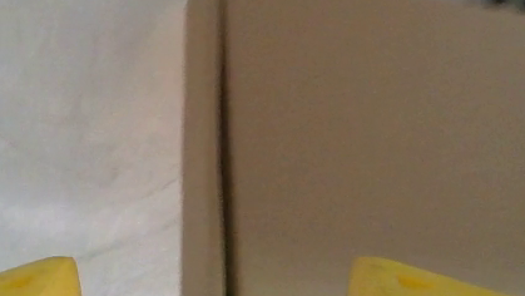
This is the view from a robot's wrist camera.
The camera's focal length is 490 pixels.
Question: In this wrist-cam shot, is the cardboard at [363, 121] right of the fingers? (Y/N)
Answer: Y.

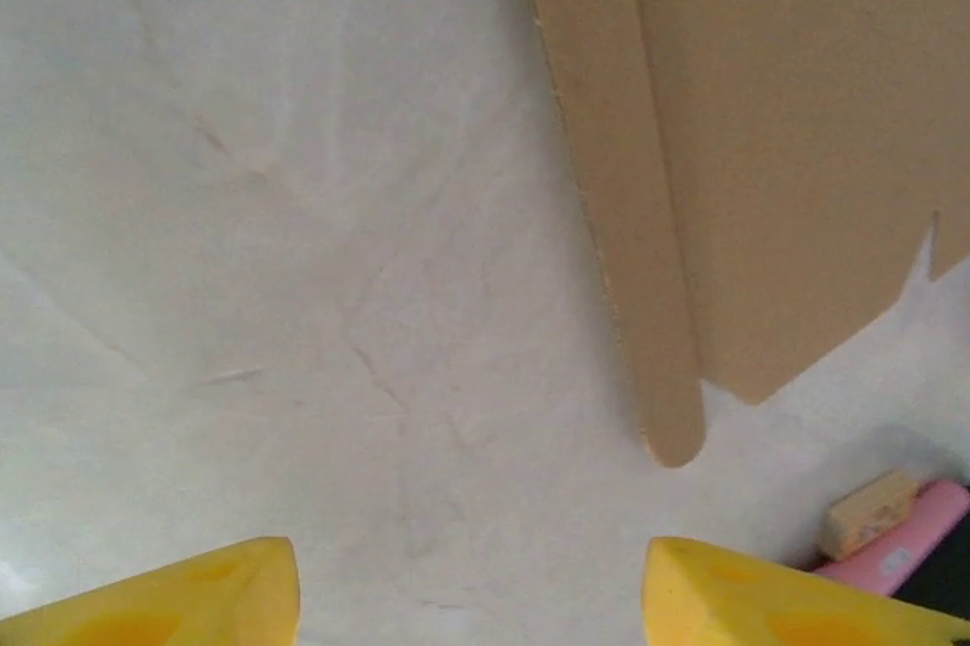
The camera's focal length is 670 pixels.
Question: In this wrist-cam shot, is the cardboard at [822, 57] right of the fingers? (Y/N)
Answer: Y.

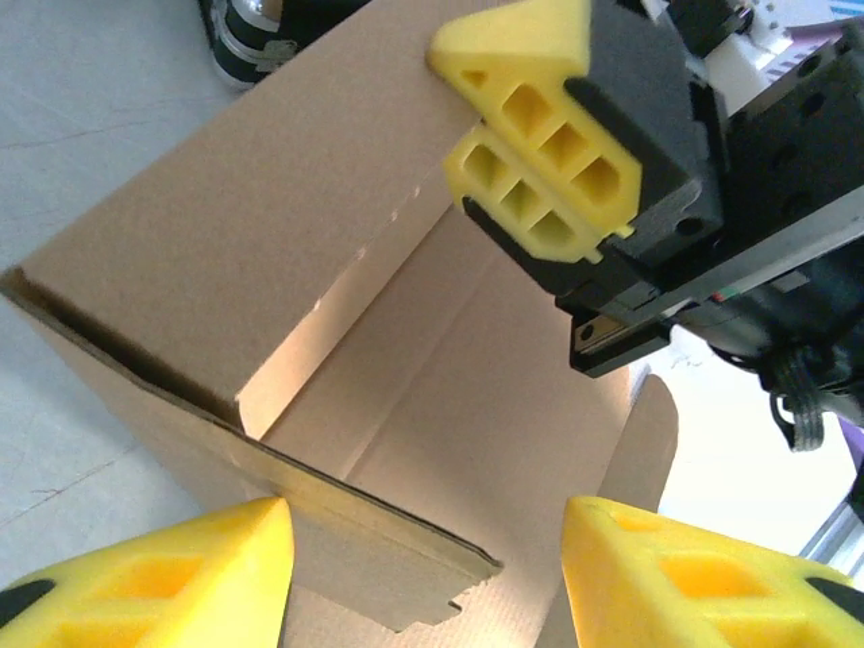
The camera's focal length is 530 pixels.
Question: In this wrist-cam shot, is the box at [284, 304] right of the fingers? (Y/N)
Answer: N.

